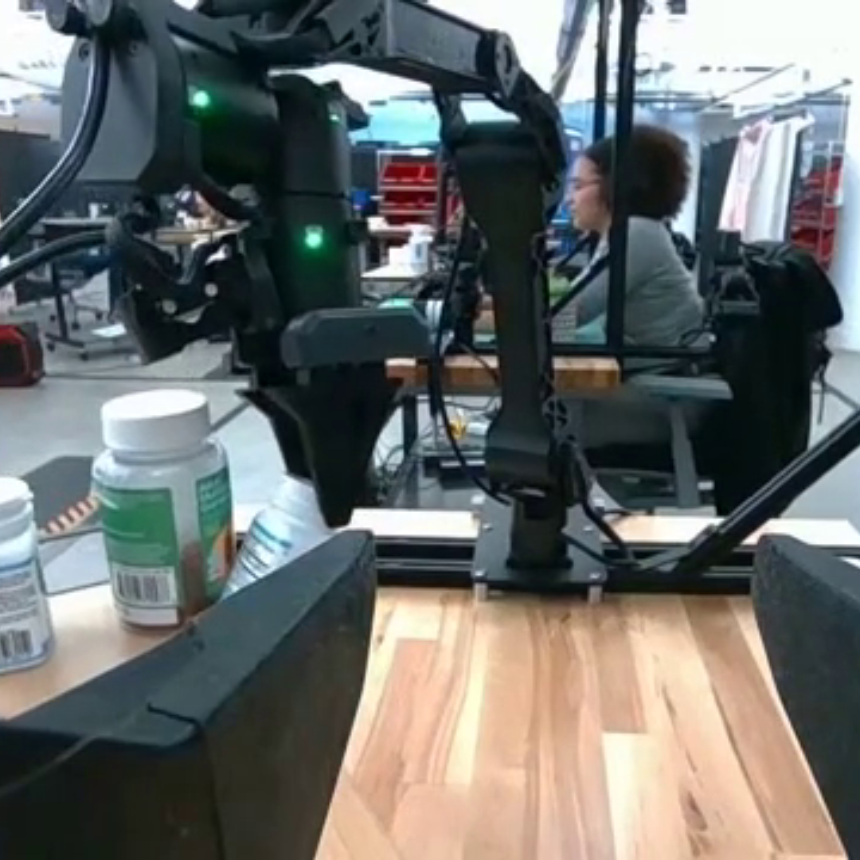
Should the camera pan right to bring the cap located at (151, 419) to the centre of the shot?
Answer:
no
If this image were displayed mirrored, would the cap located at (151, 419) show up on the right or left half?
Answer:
right
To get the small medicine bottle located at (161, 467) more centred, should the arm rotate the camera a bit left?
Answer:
yes
